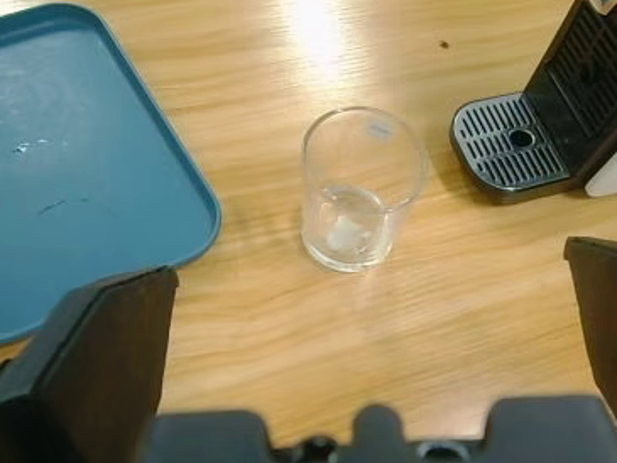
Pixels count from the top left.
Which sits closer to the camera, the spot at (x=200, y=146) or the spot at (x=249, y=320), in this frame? the spot at (x=249, y=320)
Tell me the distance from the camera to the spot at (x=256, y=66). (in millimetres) 426 millimeters
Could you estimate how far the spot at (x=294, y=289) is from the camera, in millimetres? 330 millimeters
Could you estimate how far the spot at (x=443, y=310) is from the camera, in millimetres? 329 millimeters
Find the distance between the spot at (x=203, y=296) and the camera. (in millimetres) 325 millimeters
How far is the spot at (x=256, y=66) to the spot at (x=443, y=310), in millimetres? 243 millimeters
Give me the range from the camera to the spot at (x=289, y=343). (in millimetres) 311 millimeters
